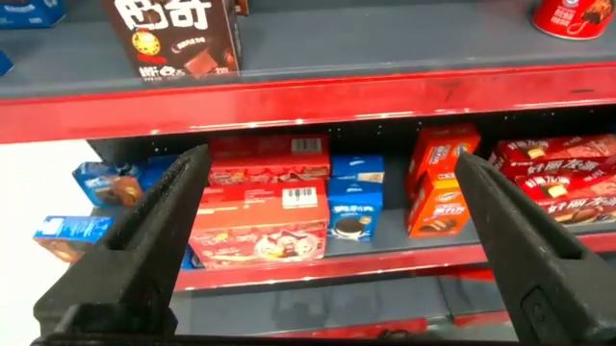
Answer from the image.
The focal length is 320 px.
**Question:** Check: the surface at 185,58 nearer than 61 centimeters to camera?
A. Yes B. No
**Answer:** A

